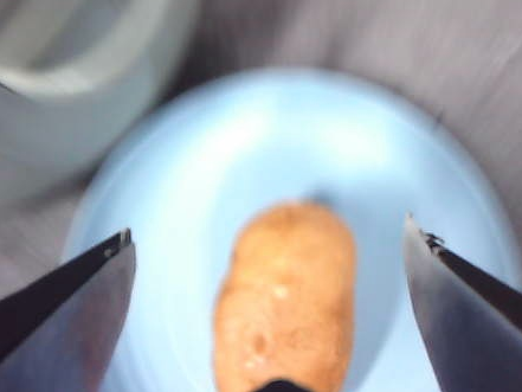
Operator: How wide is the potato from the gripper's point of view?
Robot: 5.3 centimetres
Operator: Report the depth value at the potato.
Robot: 19.9 centimetres
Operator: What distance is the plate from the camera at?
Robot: 26.8 centimetres
